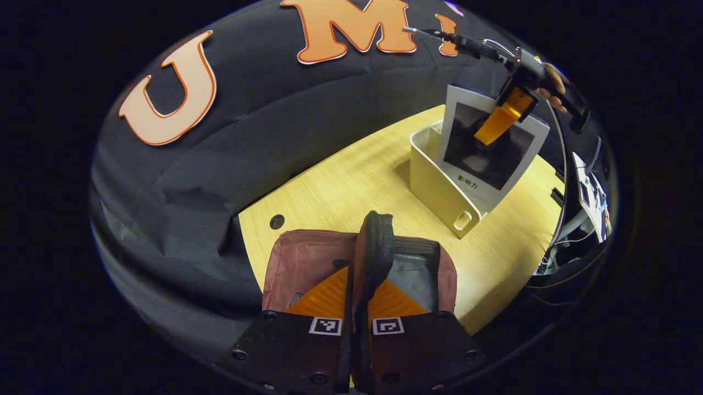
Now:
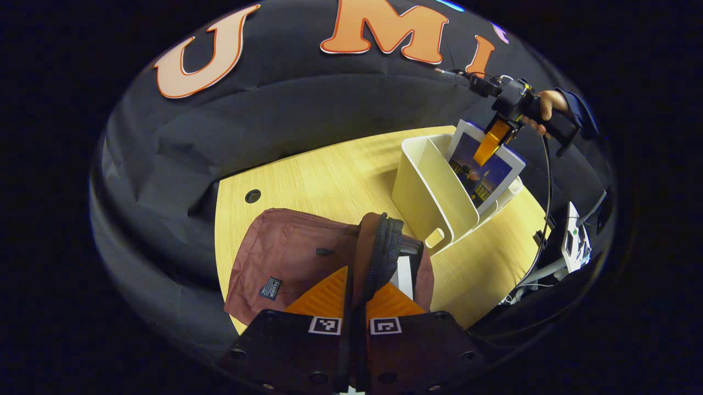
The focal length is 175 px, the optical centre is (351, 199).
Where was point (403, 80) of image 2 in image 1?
[386, 74]
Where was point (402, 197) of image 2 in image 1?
[421, 187]
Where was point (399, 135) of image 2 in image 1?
[398, 127]
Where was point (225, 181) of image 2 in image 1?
[244, 214]
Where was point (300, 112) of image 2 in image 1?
[297, 129]
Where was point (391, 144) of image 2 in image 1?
[393, 137]
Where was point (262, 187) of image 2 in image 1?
[283, 211]
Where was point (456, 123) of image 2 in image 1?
[444, 99]
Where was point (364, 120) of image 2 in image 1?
[361, 122]
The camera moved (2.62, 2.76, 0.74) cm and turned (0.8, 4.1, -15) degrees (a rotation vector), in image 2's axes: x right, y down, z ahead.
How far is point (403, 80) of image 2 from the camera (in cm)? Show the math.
Same point in image 1: (386, 74)
Lens distortion: too large to triangulate
Depth ≈ 39.4 cm
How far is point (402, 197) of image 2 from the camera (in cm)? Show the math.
Same point in image 1: (421, 187)
Lens distortion: small
Corrected for the turn = (421, 187) rotated by (-0.8, -4.1, 15) degrees = (407, 206)
Disparity in y = 206 − 197 = 9 px, too small to triangulate
Depth ≈ 42.3 cm
